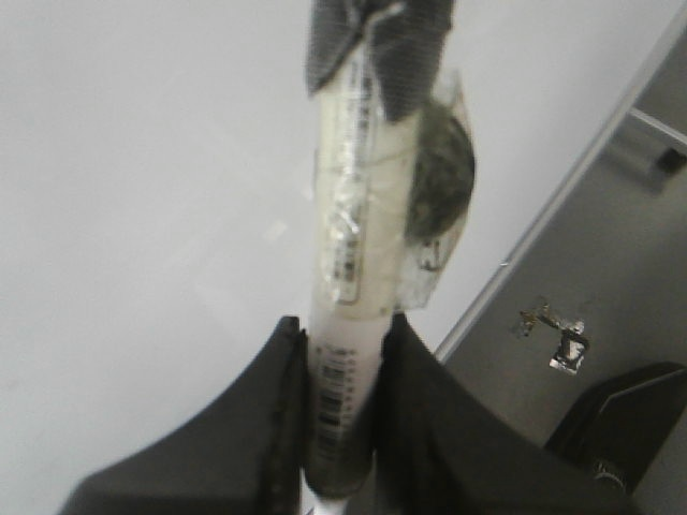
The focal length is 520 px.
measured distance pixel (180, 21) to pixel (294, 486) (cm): 18.6
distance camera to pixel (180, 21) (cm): 20.9
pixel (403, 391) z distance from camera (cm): 8.8
